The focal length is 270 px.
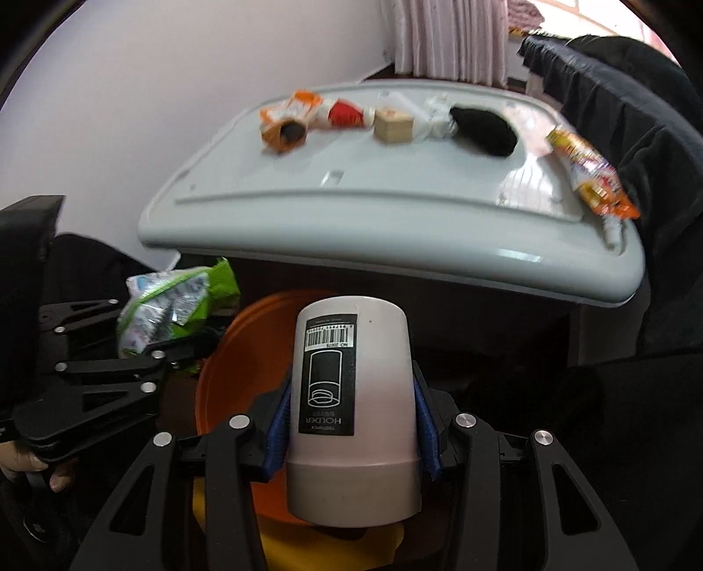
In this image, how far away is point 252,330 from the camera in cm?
29.9

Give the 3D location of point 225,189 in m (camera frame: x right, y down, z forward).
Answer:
(-0.159, -0.142, 0.285)

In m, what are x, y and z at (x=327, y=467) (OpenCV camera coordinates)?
(-0.008, 0.048, 0.070)

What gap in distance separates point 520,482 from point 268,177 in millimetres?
336

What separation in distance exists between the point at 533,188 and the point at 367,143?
0.19 meters

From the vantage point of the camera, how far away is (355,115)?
294mm

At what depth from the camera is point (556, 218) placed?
18.3cm

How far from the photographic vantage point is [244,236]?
9.03 inches

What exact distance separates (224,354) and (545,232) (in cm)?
34.5

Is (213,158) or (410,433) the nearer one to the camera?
(410,433)

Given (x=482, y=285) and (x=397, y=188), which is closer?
(x=482, y=285)

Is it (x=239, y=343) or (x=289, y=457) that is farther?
(x=239, y=343)

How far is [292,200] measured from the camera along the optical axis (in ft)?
0.80

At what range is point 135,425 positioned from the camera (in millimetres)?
81

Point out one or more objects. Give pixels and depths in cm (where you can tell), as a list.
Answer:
- small box (393, 125): 25.3 cm
- pale cylindrical holder (351, 421): 7.6 cm
- white table (395, 193): 22.3 cm
- yellow-orange pouch (589, 175)
- orange packet (289, 114)

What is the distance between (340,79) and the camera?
103.0 cm

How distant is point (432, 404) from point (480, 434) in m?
0.02

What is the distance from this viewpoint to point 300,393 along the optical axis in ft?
0.28
